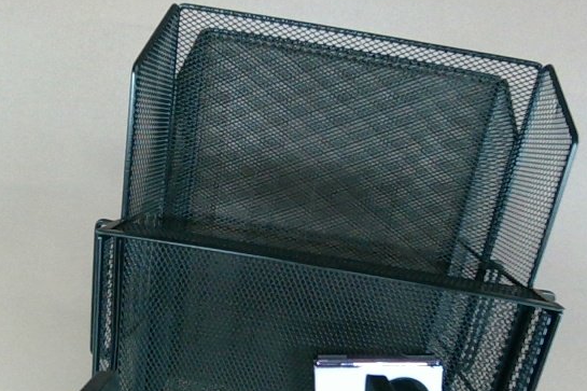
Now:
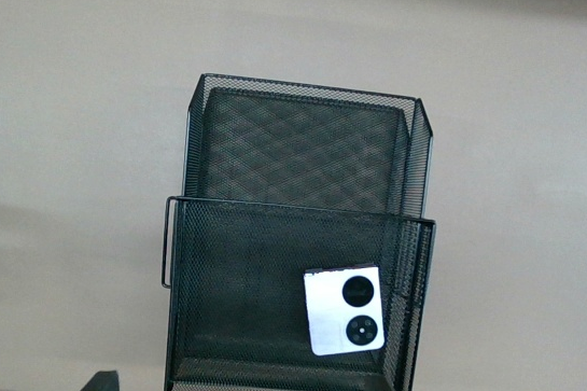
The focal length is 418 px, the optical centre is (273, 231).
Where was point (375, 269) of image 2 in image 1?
[435, 369]
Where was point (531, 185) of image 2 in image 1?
out of view
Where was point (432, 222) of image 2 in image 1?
[557, 308]
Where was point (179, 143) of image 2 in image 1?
hidden
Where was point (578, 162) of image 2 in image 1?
out of view
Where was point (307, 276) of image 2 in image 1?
[320, 368]
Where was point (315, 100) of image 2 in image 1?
[363, 56]
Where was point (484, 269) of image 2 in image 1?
out of view
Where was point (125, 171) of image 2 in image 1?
[75, 150]
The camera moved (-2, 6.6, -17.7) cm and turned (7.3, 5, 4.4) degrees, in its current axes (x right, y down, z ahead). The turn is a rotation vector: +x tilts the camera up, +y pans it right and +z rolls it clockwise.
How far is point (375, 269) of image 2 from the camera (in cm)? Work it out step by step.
Match in image 1: (435, 369)
Lens distortion: small
With the camera's turn undone = (435, 369) rotated by (-7.3, -5, -4.4) degrees = (413, 414)
Parallax in y = 414 - 269 = 145 px
Pixels from centre = 414 - 231 = 183 px
Depth = (focal length × move down - pixels from centre × move ahead) / parallax = (418 × 6.6 - 183 × (-17.7)) / 145 = (2758.8 - (-3239.1)) / 145 = 5997.9 / 145 = 41.4 cm
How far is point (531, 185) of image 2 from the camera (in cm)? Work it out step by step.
Match in image 1: out of view, so can't triangulate
Estimated depth ≈ 55.5 cm
